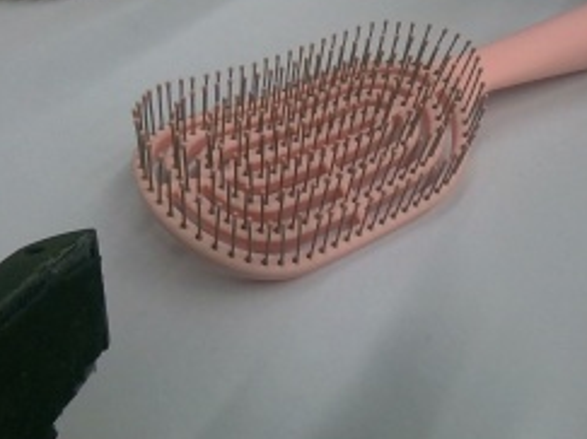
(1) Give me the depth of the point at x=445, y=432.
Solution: The depth is 13.8 centimeters.
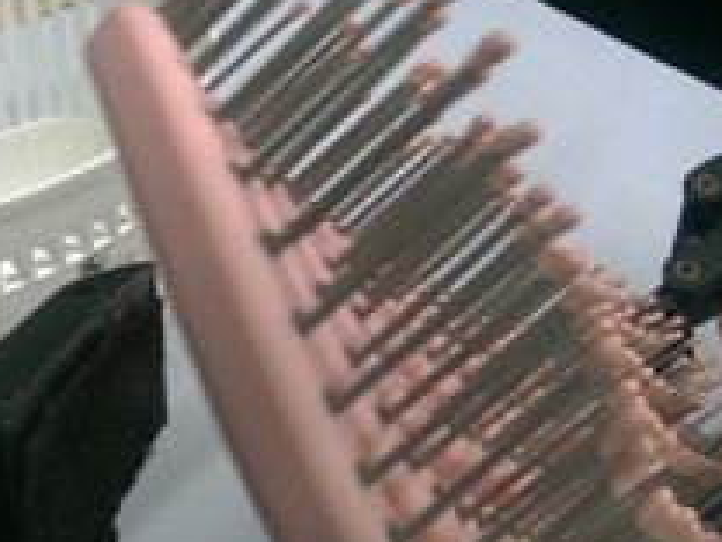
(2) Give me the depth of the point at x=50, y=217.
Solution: The depth is 17.5 centimeters.
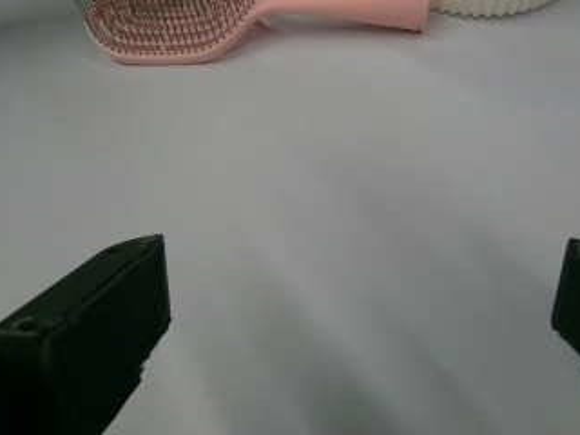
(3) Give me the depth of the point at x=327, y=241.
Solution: The depth is 16.4 centimeters.
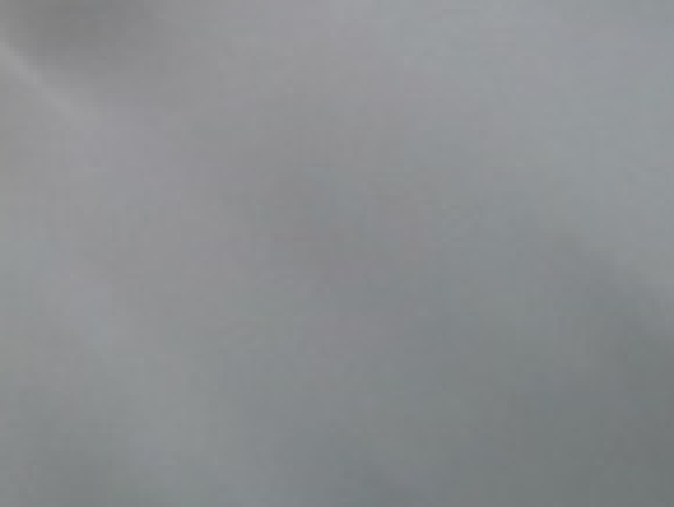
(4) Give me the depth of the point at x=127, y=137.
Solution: The depth is 18.0 centimeters.
